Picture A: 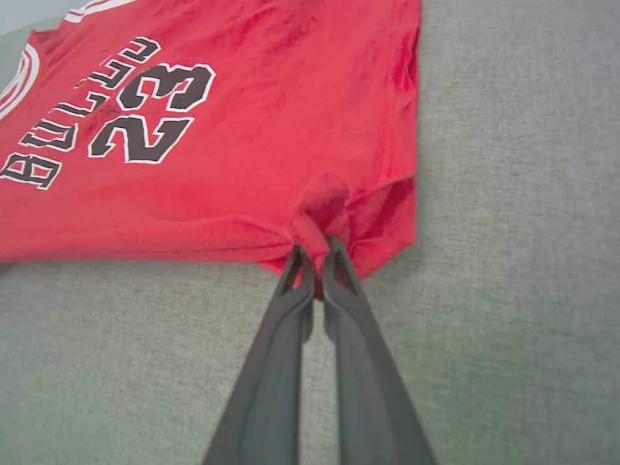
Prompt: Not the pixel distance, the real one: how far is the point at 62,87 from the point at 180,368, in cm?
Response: 28.7

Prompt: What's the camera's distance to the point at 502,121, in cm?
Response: 15.8

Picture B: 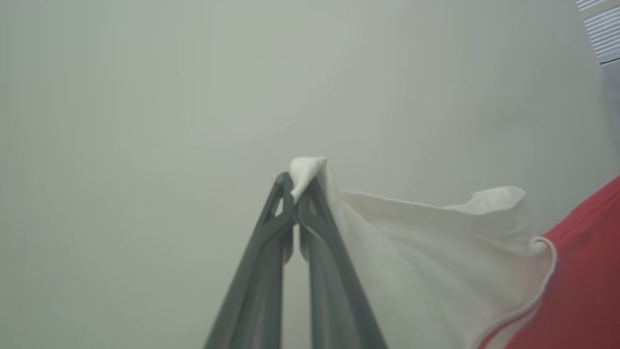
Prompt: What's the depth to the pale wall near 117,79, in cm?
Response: 41.2

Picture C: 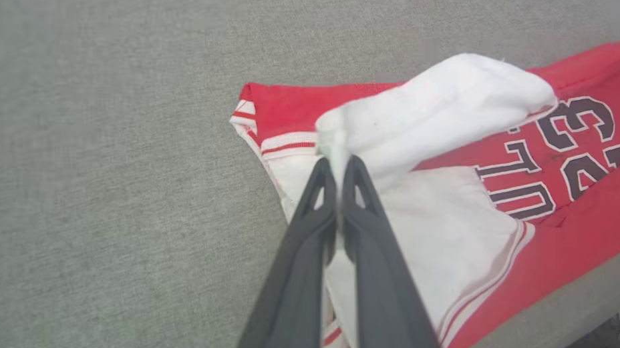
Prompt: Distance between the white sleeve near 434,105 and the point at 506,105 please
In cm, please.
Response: 3.6

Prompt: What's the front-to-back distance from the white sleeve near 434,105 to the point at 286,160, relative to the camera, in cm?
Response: 6.2

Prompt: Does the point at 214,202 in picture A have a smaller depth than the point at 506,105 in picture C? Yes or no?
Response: no

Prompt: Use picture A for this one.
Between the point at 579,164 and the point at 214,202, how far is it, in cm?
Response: 18.2

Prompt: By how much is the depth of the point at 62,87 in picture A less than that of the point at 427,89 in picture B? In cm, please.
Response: 21.2

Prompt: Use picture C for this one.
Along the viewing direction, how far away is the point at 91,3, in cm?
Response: 27.1

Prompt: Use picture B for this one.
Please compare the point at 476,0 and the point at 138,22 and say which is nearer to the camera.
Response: point at 138,22

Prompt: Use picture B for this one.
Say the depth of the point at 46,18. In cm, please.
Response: 40.3

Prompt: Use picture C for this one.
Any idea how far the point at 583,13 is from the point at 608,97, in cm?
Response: 11.4

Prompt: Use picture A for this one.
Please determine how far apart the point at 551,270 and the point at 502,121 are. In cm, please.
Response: 8.0

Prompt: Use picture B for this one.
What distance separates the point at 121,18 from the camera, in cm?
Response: 41.3

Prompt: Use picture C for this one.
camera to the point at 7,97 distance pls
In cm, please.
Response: 23.5

